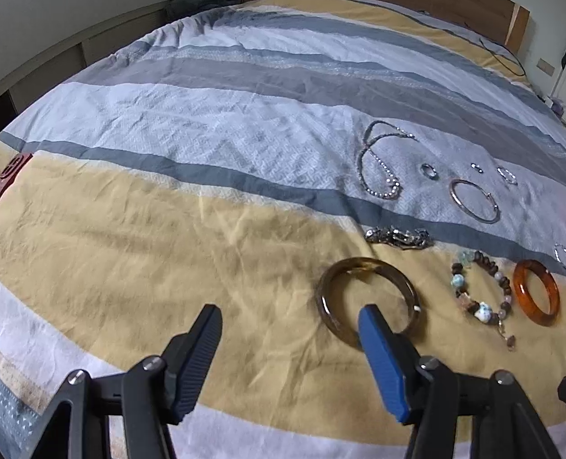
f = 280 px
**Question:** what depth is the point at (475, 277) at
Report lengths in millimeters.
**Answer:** 193 mm

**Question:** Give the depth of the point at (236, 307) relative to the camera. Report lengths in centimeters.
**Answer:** 17.8 cm

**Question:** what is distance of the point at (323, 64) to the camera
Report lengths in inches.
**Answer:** 18.8 in

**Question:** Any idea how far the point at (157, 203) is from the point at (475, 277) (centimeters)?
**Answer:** 28.5 cm

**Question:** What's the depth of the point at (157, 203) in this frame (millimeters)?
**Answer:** 226 mm

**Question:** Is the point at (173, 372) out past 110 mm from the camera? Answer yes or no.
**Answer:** no

